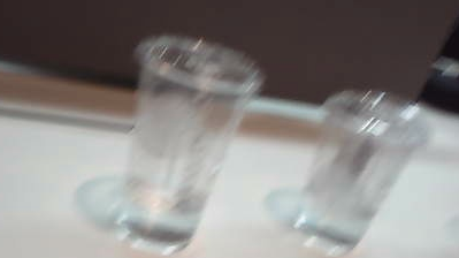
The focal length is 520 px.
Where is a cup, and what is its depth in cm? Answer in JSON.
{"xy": [199, 84], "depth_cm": 34.0}
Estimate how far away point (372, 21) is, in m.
0.737
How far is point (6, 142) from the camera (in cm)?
51.8
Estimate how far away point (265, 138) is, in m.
0.711
